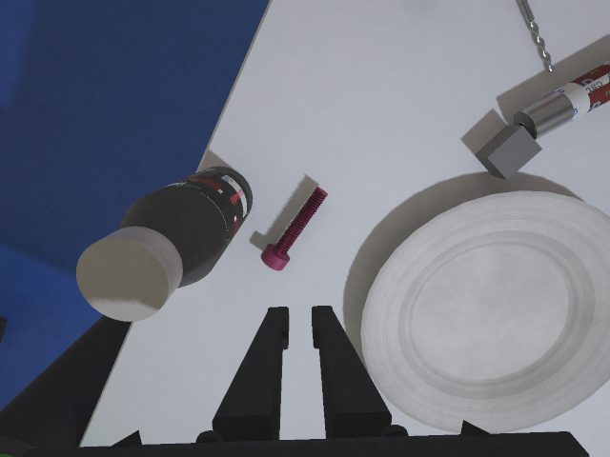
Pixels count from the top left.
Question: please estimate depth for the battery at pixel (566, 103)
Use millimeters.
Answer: I'd estimate 192 mm.

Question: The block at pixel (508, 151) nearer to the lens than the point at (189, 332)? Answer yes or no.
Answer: yes

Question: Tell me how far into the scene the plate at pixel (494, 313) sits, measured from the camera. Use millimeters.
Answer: It's roughly 253 mm from the lens.

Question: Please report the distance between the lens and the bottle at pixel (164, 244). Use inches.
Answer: I'd say 4.5 in.

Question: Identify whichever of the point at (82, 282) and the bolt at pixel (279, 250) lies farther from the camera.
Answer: I'd go with the bolt at pixel (279, 250).

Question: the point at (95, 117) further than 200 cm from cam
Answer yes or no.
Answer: no

